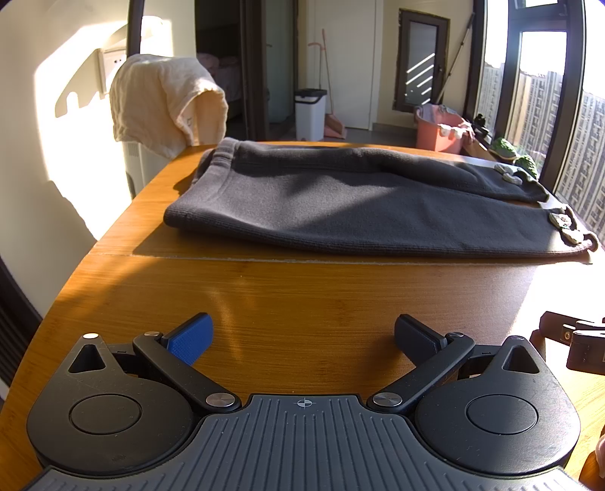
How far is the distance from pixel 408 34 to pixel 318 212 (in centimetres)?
247.9

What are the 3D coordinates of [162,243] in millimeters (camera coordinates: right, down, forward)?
(-119, -6, 221)

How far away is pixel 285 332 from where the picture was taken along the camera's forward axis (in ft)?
0.52

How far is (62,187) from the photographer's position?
0.40 meters

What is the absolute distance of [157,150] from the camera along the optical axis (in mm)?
386

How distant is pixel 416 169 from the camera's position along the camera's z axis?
0.28 meters

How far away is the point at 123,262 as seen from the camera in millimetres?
202

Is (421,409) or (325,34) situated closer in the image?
(421,409)

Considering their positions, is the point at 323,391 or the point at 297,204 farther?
the point at 297,204

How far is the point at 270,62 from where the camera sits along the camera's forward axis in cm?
185.5

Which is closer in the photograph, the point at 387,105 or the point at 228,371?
the point at 228,371

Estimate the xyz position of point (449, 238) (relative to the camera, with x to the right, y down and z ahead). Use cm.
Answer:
(12.4, -1.0, 21.5)

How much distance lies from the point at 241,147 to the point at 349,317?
0.742 feet

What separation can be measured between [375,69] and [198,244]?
2417mm

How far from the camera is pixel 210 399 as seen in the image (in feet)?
0.20

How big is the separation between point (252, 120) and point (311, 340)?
1693 mm

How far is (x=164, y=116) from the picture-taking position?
1.138 feet

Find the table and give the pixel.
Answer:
(287, 302)
